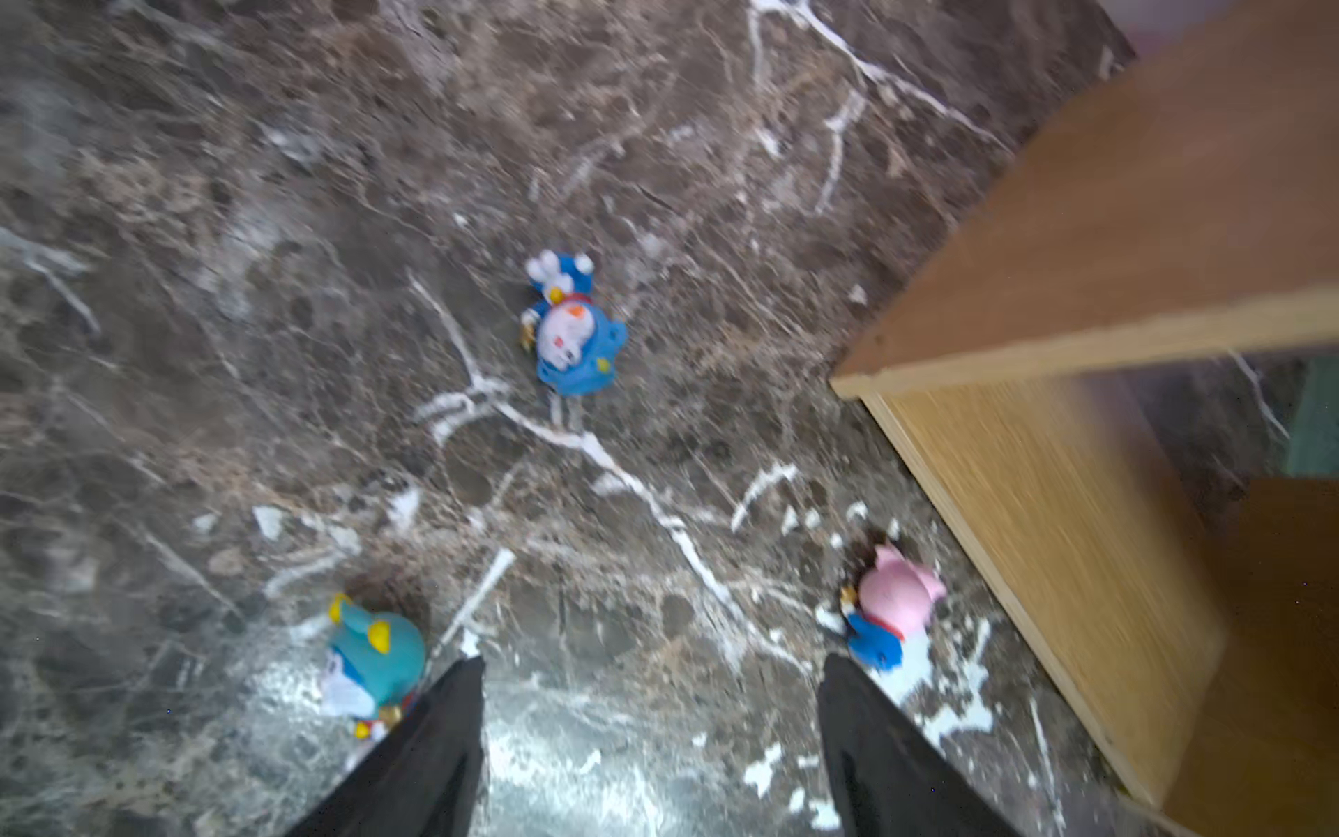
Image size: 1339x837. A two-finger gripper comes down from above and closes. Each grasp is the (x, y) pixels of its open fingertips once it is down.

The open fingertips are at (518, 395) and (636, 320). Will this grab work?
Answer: Yes

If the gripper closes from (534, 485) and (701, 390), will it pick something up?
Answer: No

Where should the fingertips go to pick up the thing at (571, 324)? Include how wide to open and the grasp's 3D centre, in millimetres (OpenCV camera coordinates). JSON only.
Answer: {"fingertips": [[504, 364], [623, 298]], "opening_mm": 53, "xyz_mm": [-34, -32, 182]}

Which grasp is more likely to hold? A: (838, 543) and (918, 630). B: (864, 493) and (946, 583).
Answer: A

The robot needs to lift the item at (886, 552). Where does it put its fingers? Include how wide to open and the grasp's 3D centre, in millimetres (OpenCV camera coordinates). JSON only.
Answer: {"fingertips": [[840, 670], [913, 535]], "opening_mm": 73, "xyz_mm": [109, 84, 228]}

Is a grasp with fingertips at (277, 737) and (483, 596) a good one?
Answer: Yes

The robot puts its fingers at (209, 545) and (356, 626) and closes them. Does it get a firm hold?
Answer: No

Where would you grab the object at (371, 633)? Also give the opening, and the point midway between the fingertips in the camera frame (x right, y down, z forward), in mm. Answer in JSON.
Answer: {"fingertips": [[302, 695], [453, 606]], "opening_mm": 49, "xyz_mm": [-91, 73, 157]}

